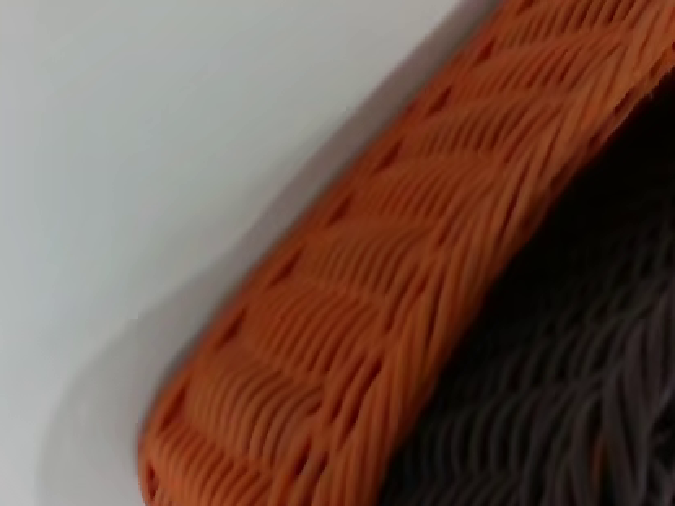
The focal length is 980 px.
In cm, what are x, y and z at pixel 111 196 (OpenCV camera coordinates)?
(-5.9, -1.5, 26.0)

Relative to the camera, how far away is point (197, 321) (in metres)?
0.297

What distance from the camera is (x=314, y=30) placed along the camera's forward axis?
0.294 meters

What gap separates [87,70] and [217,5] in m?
0.043

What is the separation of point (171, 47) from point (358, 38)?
70 mm

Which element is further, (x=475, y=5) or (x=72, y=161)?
(x=475, y=5)

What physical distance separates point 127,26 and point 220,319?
9.4 centimetres

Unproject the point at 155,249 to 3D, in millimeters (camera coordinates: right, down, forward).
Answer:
(-51, -1, 276)

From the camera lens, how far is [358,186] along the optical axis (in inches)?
12.08

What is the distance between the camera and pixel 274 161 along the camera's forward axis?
0.299 meters

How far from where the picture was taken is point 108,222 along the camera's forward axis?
262 mm

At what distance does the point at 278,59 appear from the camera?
11.34 inches

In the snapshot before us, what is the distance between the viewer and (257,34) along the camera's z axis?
11.01 inches

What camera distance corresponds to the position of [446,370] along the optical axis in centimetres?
23.5

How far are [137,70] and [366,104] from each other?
0.088 meters

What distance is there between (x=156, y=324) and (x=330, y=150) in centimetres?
7.8

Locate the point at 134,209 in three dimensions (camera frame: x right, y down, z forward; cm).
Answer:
(-5.5, -1.2, 26.7)

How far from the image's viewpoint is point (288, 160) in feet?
0.993

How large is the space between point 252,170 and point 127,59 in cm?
5.6

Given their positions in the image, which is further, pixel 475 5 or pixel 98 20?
pixel 475 5
